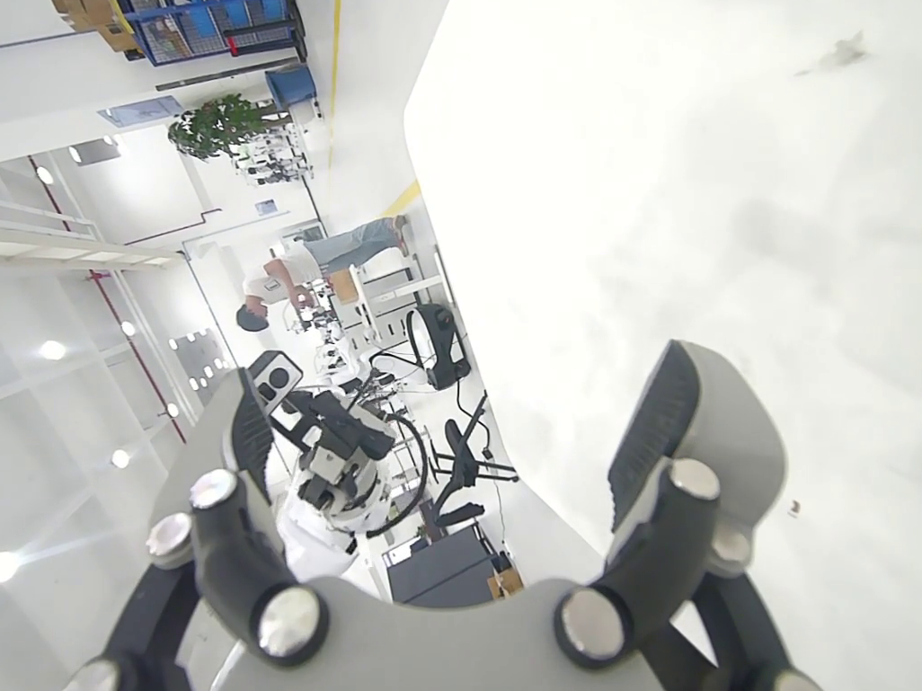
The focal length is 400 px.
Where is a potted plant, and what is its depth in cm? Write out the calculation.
Position in the image: (211, 130)
Edge pixels: (176, 148), (261, 109)
Span in pixels = sqrt((261 - 176)**2 + (148 - 109)**2) = 94 px
Physical span ~ 114.2 cm
Distance from the camera = focal length * physical span / span in pixels = 400 * 114.2 / 94 = 486.0 cm
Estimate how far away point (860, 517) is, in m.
0.179
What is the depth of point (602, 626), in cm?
5.6
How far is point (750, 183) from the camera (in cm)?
17.3
